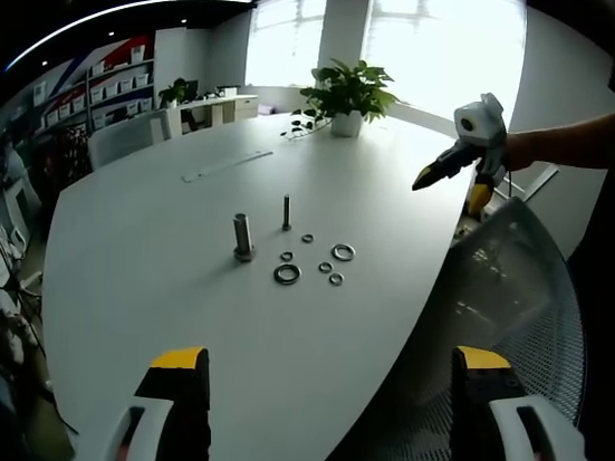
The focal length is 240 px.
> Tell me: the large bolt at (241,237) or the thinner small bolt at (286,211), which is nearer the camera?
the large bolt
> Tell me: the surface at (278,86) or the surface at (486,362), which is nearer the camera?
the surface at (486,362)
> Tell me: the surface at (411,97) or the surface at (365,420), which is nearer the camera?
the surface at (365,420)
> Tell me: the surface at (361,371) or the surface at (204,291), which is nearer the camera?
the surface at (361,371)
